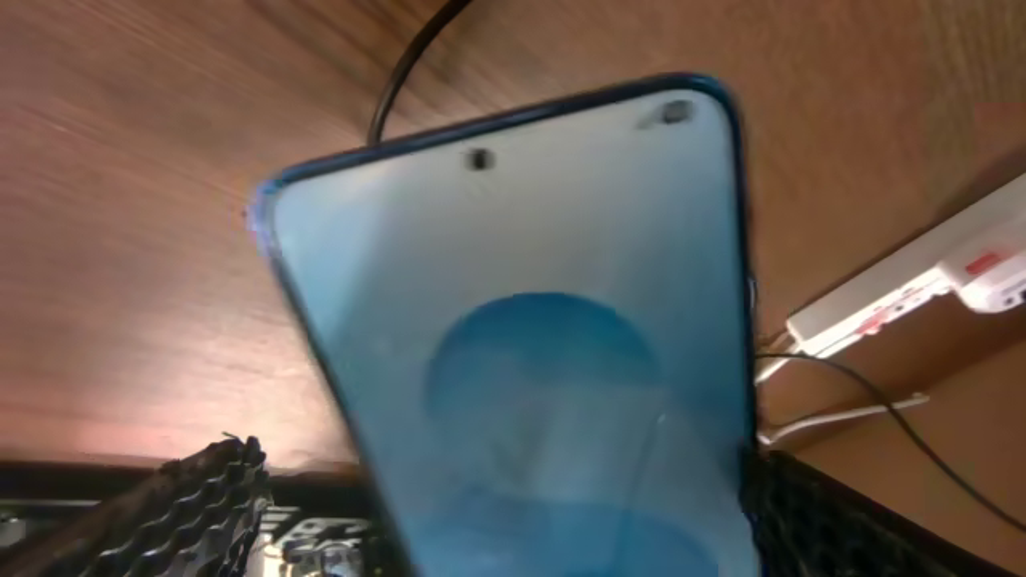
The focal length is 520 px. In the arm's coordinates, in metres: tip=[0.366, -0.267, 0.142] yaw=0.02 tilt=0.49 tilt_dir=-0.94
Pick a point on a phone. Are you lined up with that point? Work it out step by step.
Phone: at (529, 321)
Going straight down, the gripper lands at: (494, 427)
Gap right in the picture ≈ 0.009 m
Gap up in the picture ≈ 0.021 m
Picture right, in the arm's axes = (cos(yaw), sin(yaw)) = (cos(0.02), sin(0.02)) = (1.000, 0.020)
Picture up, in the arm's axes = (-sin(yaw), cos(yaw)) = (-0.020, 1.000)
Move = gap right × picture right + gap up × picture up = 0.009 × (1.000, 0.020) + 0.021 × (-0.020, 1.000) = (0.009, 0.021) m
Goal = tip + move = (0.366, -0.267) + (0.009, 0.021) = (0.375, -0.246) m
Distance to move = √(0.009² + 0.021²) = 0.023 m
Lined up (within 0.02 m)? 0.023 ≥ 0.02, so no
